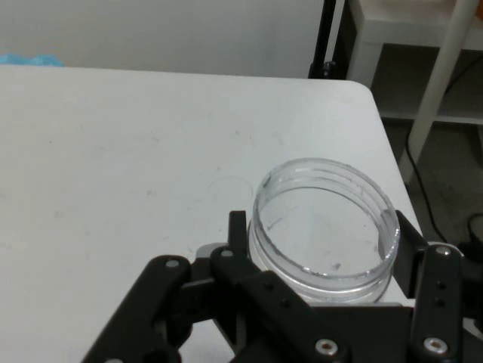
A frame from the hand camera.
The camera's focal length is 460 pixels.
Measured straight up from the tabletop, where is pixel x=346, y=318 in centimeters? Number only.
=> 23.2
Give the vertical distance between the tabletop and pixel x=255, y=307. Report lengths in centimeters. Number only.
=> 23.6
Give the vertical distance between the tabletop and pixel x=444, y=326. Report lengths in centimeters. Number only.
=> 24.2
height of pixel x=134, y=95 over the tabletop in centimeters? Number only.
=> 0.0
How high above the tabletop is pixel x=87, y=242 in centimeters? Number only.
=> 0.0
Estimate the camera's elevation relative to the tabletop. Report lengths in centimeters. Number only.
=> 33.9
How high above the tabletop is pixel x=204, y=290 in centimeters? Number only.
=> 21.3
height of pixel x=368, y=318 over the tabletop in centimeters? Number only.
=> 23.3
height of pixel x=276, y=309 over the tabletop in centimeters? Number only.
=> 24.0
